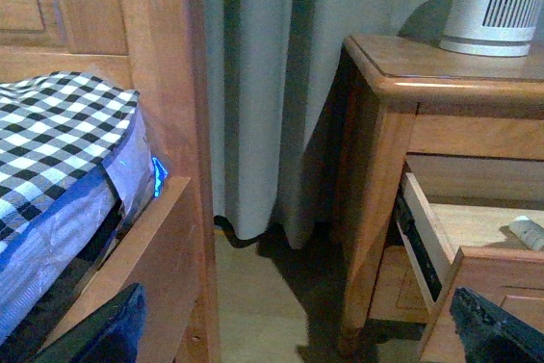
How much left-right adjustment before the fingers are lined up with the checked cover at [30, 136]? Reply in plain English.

Probably 17.1cm left.

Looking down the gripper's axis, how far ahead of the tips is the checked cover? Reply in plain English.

About 18.3cm along the axis.

